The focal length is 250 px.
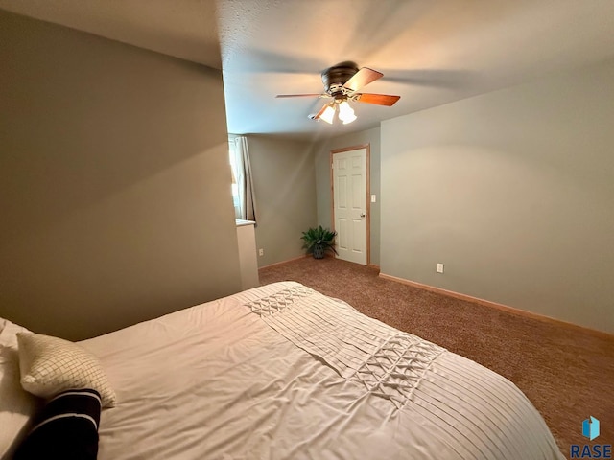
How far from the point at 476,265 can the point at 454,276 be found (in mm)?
282

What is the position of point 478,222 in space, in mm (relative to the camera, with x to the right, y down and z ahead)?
(1913, -80, 2748)

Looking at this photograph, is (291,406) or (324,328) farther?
(324,328)

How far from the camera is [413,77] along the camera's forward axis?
211 centimetres

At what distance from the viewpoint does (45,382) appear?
79 centimetres

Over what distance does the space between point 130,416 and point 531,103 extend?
3.56m

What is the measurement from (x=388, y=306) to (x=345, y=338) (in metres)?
1.79

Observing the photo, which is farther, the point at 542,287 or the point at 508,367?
the point at 542,287

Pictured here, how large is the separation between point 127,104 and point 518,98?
3289mm

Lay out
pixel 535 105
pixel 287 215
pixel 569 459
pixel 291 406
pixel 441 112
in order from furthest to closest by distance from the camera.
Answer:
1. pixel 287 215
2. pixel 441 112
3. pixel 535 105
4. pixel 569 459
5. pixel 291 406

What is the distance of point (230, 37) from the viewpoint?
150 centimetres

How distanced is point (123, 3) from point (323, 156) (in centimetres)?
372

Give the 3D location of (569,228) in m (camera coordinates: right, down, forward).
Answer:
(2.37, -0.01, 2.22)

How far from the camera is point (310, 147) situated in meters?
4.82

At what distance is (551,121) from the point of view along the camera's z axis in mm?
2209

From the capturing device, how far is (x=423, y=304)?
286cm

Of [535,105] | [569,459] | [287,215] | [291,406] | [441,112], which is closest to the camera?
[291,406]

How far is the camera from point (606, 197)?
2027 millimetres

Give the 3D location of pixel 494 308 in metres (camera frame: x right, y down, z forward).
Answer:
(2.06, 0.86, 2.70)

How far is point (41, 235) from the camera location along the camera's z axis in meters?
1.36

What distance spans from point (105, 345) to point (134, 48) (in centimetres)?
178

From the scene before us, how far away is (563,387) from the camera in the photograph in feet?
5.42

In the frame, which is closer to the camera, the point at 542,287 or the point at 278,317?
the point at 278,317
